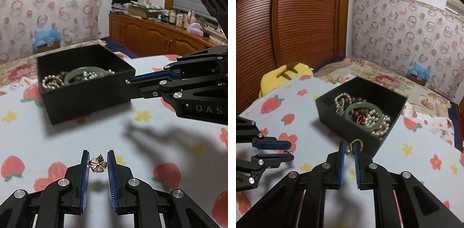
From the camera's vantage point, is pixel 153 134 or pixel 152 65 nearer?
pixel 153 134

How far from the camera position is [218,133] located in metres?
0.194

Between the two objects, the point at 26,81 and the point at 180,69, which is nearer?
the point at 180,69

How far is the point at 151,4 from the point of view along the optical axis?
4.497 feet

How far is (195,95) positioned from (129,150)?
10.2 centimetres

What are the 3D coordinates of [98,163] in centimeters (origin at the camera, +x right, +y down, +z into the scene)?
(-1.4, 4.4, 12.3)

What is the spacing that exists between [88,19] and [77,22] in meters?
0.166

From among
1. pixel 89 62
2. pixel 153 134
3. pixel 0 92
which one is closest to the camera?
pixel 153 134

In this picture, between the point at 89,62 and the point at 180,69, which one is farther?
the point at 89,62

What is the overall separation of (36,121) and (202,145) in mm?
244

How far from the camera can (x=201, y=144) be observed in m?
0.178

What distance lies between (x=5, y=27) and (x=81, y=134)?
1.972m

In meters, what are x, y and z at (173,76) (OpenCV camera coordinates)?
(0.062, -0.038, 0.136)

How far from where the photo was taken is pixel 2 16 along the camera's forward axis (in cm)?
105.1

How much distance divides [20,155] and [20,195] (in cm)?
11.2

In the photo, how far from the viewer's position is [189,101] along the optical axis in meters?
0.091

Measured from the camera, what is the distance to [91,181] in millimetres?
137

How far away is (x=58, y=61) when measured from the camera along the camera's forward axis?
0.246 m

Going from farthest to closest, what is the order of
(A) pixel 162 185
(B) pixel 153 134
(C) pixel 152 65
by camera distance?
(C) pixel 152 65 > (B) pixel 153 134 > (A) pixel 162 185

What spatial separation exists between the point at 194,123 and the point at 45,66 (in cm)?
27.8

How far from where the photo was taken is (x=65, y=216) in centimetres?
10.6

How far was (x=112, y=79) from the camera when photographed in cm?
18.3

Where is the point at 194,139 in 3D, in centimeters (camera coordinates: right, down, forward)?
(11.8, 3.5, 18.4)
